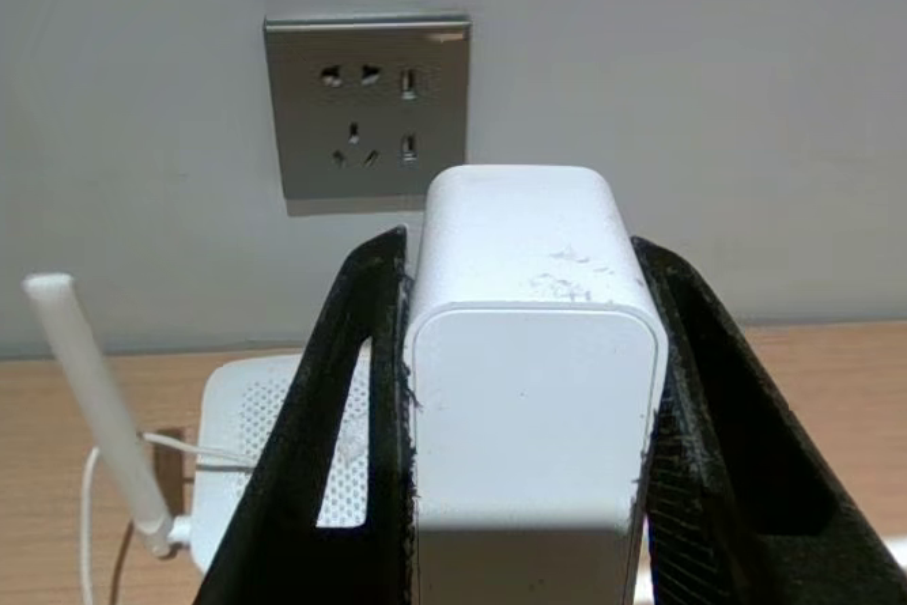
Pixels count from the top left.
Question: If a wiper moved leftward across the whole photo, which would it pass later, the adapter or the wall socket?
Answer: the wall socket

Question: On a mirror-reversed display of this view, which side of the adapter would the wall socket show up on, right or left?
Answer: right

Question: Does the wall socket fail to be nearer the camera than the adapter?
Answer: yes

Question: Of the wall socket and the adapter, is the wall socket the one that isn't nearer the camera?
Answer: yes

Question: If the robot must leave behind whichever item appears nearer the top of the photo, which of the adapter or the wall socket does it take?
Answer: the adapter

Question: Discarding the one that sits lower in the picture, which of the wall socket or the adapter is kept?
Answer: the wall socket

